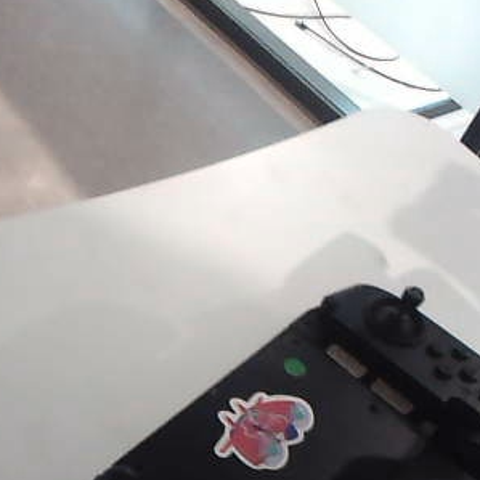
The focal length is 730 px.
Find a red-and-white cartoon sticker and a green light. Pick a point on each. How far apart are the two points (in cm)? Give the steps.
Red-and-white cartoon sticker: at (264, 424), depth: about 30.3 cm
Green light: at (296, 368), depth: about 32.8 cm
Offset in the image plane: about 2.8 cm
Depth offset = 32.8 - 30.3 = 2.5 cm
Straight-line distance = sqrt(offset in the image plane^2 + depth offset^2) = sqrt(2.8^2 + 2.5^2) = 3.8 cm
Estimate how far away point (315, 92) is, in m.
1.837
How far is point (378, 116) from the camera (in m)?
0.541
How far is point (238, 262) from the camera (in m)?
0.405
